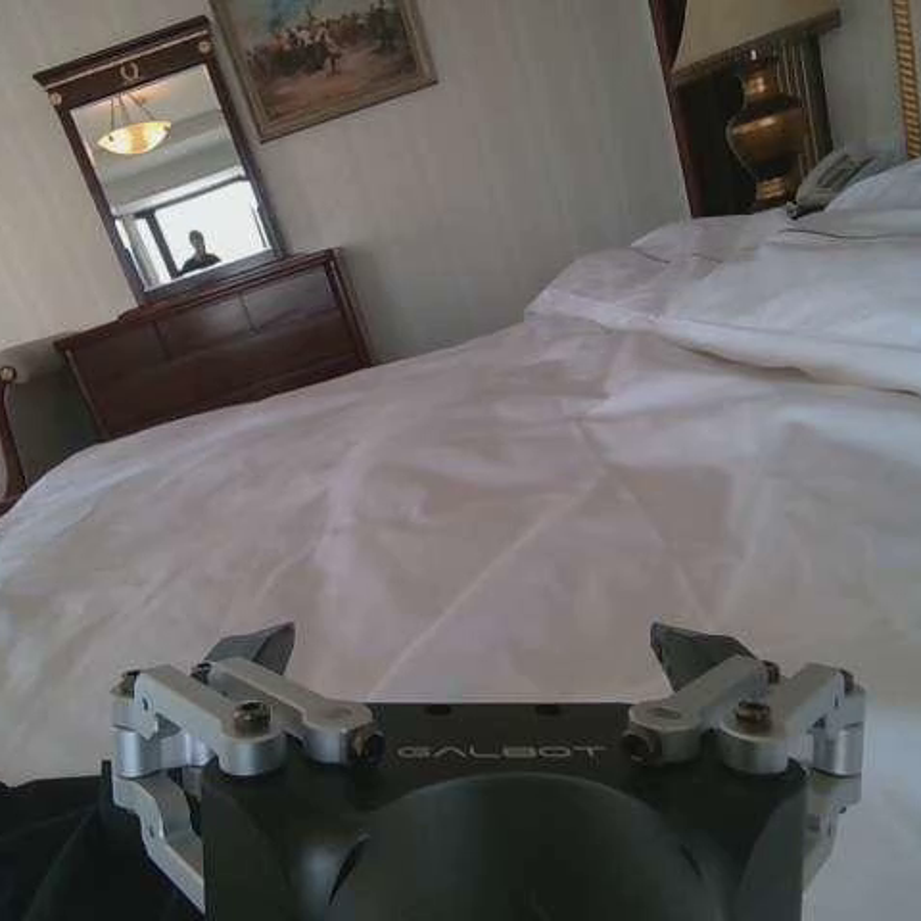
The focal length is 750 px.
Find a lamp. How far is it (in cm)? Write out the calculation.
Location: (129, 139)
Edge pixels: (111, 120), (166, 137)
Apparent span = √((166 - 111)² + (137 - 120)²) = 58 px
Real span ≈ 23.1 cm
Depth = focal length · real span / apparent span = 750 · 23.1 / 58 = 298.7 cm
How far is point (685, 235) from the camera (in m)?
1.442
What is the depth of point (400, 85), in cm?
315.8
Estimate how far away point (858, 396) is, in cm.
56.2
